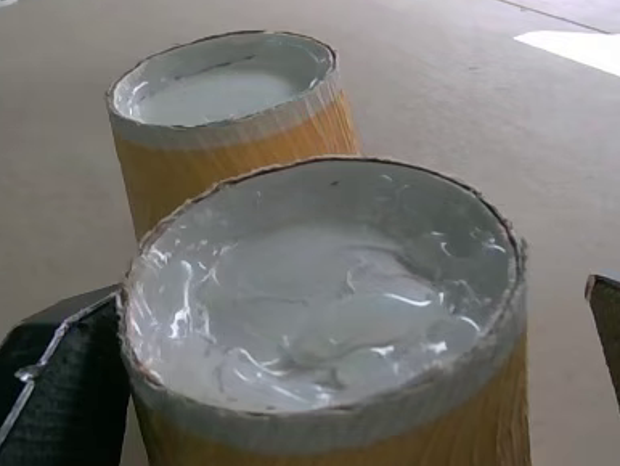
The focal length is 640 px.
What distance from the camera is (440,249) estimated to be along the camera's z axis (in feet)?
0.28

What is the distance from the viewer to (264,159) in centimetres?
13.3

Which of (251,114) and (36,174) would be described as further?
(36,174)

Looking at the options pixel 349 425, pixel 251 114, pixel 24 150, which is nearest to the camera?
pixel 349 425

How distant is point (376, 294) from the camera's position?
0.265ft

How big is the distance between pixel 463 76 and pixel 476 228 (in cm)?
24.2

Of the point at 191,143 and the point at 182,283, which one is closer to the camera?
the point at 182,283

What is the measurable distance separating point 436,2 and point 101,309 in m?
0.38

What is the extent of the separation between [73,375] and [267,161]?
7.1 centimetres

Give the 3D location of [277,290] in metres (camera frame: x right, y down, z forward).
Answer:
(-0.004, 0.008, 0.084)

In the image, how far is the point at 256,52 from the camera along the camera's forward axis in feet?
0.52

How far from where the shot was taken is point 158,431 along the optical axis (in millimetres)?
75

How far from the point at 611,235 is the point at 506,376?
0.14 metres

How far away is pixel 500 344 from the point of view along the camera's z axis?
0.239 ft

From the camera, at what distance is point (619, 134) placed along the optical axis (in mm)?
247

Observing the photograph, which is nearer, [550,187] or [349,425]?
[349,425]

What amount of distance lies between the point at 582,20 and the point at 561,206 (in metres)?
0.19

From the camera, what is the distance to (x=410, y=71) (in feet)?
1.06

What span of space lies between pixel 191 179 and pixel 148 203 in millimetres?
16

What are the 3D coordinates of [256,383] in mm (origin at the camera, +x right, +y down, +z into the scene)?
(-6, 17, 72)

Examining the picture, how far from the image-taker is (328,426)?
0.07 m

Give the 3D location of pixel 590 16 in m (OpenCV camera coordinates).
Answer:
(0.157, -0.121, 0.353)

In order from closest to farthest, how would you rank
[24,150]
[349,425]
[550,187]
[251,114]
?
[349,425] < [251,114] < [550,187] < [24,150]
